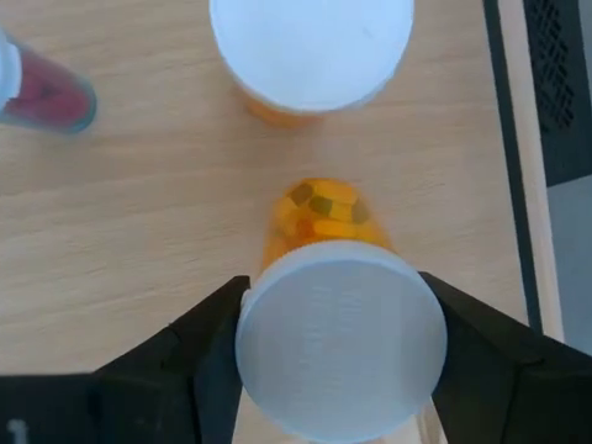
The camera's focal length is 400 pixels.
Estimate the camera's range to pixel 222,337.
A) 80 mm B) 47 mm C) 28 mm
A
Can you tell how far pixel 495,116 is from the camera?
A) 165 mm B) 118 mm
A
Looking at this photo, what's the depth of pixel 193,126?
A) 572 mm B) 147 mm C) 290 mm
B
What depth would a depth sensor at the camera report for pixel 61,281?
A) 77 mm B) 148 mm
B
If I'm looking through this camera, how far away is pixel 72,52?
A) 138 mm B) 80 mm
A
